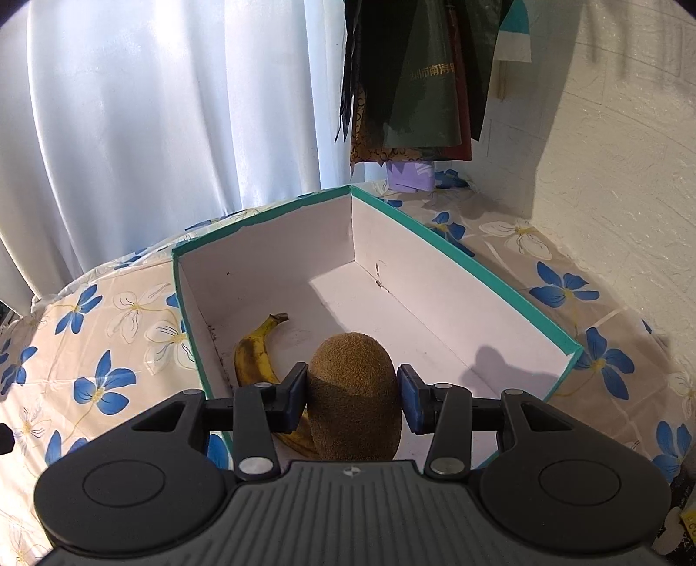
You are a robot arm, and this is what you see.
Could you work out the distance between pixel (377, 155) and the dark green bag at (429, 96), in mm? Roughly is fine. 146
distance from pixel (482, 74) to pixel (487, 350), in mm? Roughly is fine. 279
Is the dark green bag at (429, 96) less than 200 millimeters from the camera? No.
If I'm looking through this camera, how far away is pixel (440, 251), in mm? Roughly is fine. 270
